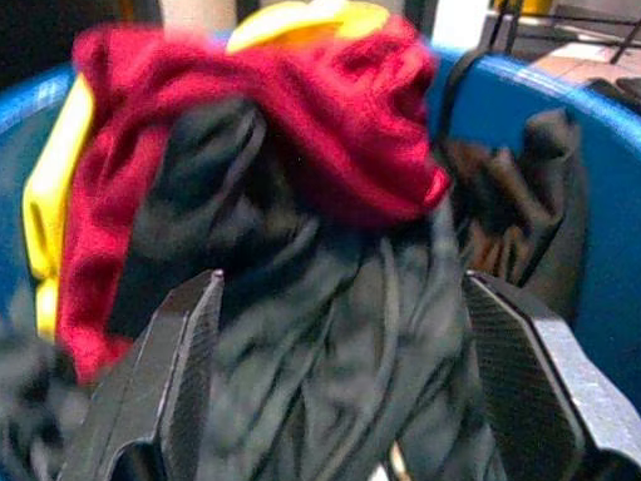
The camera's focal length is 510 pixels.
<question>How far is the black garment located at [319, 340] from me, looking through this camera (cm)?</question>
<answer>25.2 cm</answer>
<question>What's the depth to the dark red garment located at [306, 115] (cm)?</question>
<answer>21.9 cm</answer>
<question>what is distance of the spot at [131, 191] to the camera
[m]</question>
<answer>0.229 m</answer>
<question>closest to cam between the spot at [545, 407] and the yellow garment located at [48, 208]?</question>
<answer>the spot at [545, 407]</answer>
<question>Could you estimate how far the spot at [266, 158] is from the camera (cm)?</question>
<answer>22.2 cm</answer>
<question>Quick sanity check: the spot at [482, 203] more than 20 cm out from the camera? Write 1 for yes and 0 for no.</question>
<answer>1</answer>
